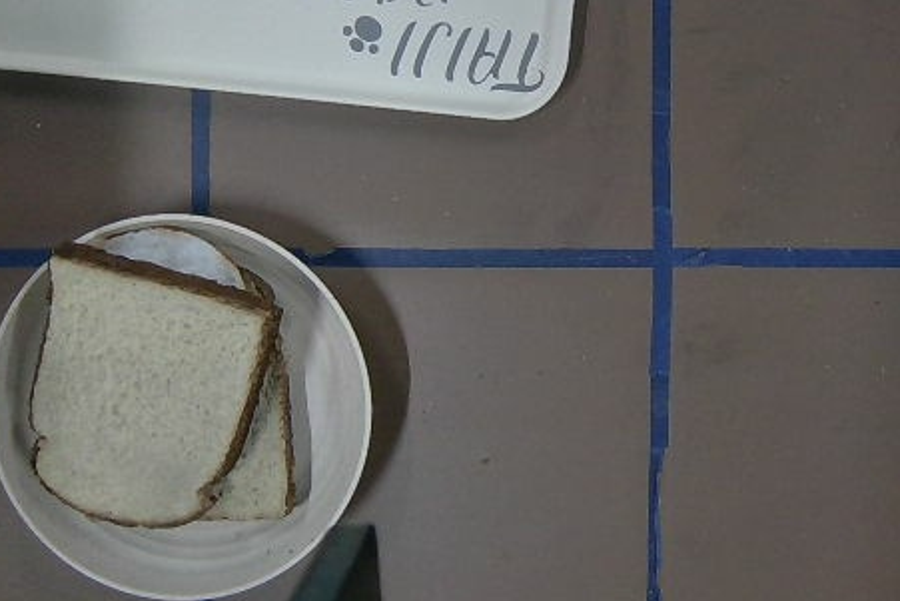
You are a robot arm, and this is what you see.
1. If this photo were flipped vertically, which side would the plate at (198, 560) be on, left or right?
Left.
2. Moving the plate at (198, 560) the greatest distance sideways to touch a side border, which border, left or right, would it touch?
Right.
